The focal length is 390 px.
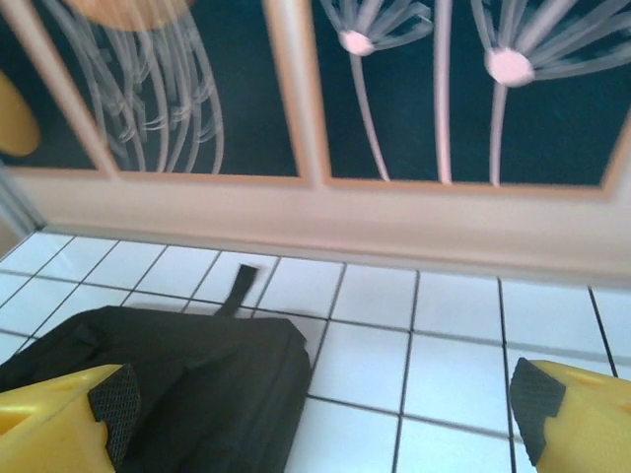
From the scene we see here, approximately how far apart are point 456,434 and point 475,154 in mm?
292

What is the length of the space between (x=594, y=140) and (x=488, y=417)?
0.30 m

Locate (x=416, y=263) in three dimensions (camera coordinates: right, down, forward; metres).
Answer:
(0.138, 0.031, 0.530)

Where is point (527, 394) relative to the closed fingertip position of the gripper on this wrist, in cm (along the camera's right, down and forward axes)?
(4.5, 0.0, -0.7)

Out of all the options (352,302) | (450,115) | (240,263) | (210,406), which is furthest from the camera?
(240,263)

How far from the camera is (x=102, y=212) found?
2.264 ft

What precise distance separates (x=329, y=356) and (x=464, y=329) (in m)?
0.16

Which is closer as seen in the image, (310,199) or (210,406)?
(210,406)

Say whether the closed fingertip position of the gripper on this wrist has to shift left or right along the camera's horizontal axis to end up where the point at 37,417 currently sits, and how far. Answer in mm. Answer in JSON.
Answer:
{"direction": "left", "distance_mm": 50}

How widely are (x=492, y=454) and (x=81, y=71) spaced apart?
2.119ft

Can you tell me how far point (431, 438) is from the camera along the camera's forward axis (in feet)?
1.19

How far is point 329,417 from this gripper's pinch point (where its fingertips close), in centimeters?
33.2

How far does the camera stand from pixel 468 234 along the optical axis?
0.51 m

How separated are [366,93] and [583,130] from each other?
0.731ft

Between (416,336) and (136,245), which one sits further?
(136,245)

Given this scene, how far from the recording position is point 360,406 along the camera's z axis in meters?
0.40

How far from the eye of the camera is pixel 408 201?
1.642 feet

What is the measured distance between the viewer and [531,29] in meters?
0.34

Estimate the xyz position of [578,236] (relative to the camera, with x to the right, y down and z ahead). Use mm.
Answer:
(317, -6, 464)

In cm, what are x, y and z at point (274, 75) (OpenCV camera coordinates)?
(-4.6, -18.7, 44.0)

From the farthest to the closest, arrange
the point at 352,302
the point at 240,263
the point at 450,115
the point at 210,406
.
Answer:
the point at 240,263
the point at 352,302
the point at 450,115
the point at 210,406

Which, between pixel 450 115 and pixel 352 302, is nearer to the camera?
pixel 450 115

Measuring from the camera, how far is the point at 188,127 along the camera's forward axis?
52.1 cm

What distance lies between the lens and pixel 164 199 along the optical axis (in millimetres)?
626

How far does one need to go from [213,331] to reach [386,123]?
0.30 metres

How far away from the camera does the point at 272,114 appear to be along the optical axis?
474mm

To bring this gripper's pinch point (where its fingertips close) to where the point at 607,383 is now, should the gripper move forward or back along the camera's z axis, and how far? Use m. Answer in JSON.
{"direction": "back", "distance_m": 0.019}
